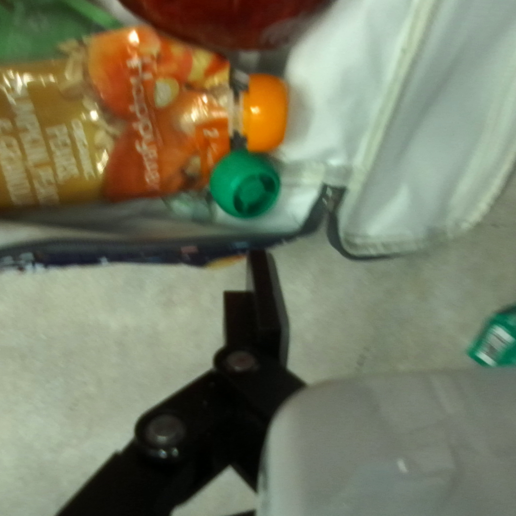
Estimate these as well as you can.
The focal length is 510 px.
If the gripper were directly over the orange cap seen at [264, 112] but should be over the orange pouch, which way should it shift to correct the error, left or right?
left

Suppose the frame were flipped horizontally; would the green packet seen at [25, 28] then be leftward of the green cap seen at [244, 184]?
no

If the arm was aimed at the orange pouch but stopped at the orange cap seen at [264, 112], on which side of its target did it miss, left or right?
right

